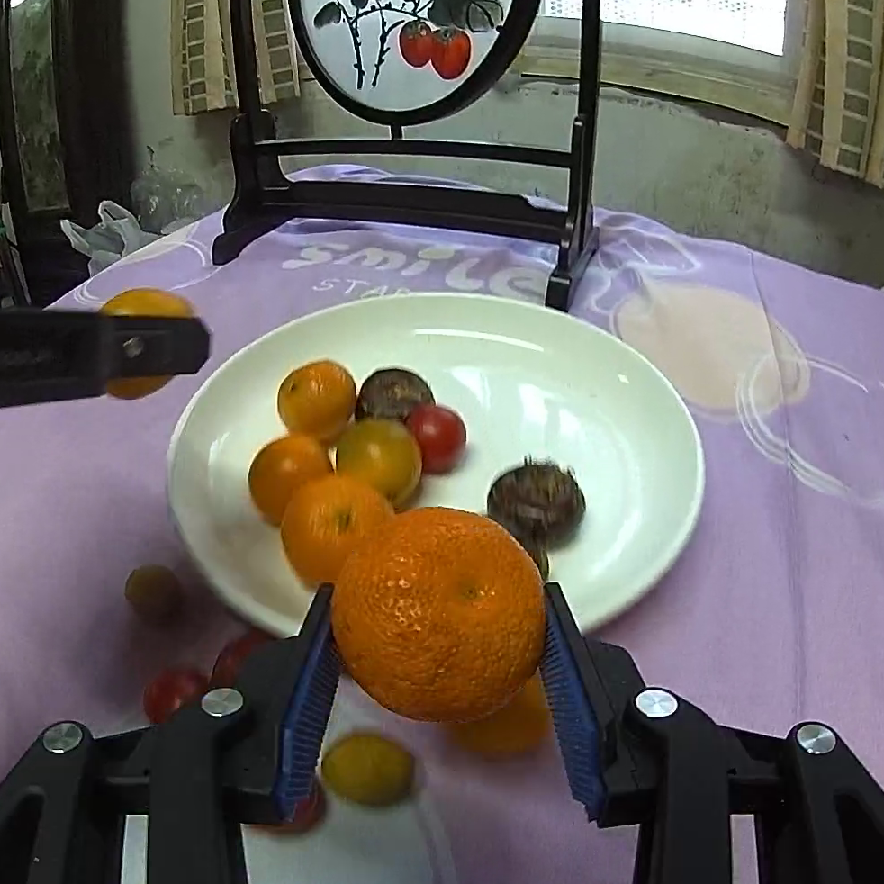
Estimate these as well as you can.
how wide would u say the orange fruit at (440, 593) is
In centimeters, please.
4.2

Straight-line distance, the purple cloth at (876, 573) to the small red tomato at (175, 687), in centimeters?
31.5

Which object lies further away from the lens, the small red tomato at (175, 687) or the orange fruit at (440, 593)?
small red tomato

